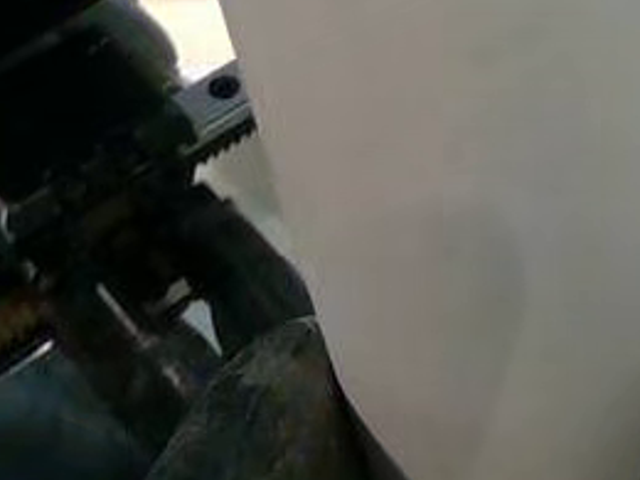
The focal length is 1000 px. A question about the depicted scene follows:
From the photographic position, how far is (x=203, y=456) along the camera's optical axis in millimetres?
71

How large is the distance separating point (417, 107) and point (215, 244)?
0.098m

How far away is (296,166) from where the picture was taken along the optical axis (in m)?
0.074

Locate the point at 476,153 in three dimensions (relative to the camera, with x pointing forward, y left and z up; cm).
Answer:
(6.7, -1.1, 0.6)

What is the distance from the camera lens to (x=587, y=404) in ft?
0.249

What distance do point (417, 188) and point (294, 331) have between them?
0.022 meters

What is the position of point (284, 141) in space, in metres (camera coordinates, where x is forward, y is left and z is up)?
(0.074, 0.002, 0.007)

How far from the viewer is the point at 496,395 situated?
2.96 inches

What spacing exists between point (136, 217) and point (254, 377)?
0.266 ft

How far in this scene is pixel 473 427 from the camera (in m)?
0.077

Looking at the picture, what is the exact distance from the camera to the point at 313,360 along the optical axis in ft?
0.266

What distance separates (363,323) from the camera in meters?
0.076

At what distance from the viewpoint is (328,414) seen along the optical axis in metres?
0.077

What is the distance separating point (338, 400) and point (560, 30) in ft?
0.112

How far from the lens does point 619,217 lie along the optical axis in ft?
0.230

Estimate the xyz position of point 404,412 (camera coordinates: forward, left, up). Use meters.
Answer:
(0.078, -0.007, -0.013)
